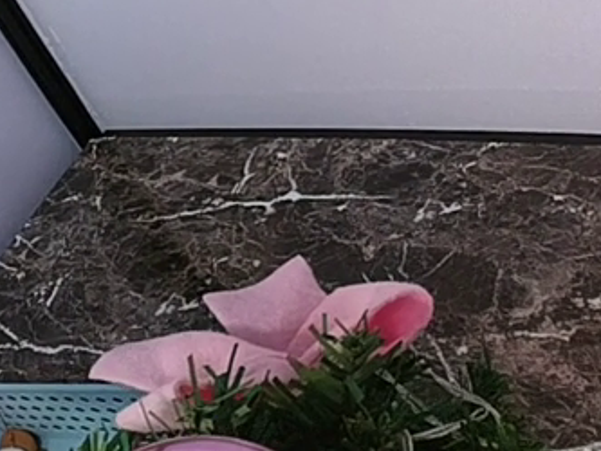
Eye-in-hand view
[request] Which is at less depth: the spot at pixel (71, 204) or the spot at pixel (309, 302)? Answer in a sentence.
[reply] Of the spot at pixel (71, 204) and the spot at pixel (309, 302), the one in front from the camera's view is the spot at pixel (309, 302).
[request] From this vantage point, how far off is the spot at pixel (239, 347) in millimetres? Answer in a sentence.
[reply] From the look of it, the spot at pixel (239, 347) is 188 mm from the camera.
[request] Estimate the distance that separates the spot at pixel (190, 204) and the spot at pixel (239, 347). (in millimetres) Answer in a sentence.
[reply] The distance of the spot at pixel (190, 204) from the spot at pixel (239, 347) is about 480 mm.
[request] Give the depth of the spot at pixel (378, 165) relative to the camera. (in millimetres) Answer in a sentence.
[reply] The spot at pixel (378, 165) is at a depth of 606 mm.
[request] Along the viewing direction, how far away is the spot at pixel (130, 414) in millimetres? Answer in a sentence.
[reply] From the viewpoint of this photo, the spot at pixel (130, 414) is 161 mm away.
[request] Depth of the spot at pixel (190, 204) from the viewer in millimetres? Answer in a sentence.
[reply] In camera coordinates, the spot at pixel (190, 204) has a depth of 654 mm.
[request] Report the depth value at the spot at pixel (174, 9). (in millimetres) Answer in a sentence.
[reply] The distance between the lens and the spot at pixel (174, 9) is 642 mm.
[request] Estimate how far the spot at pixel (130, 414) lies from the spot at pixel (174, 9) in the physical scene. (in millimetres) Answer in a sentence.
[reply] A string stretched from the spot at pixel (174, 9) to the spot at pixel (130, 414) would measure 569 mm.
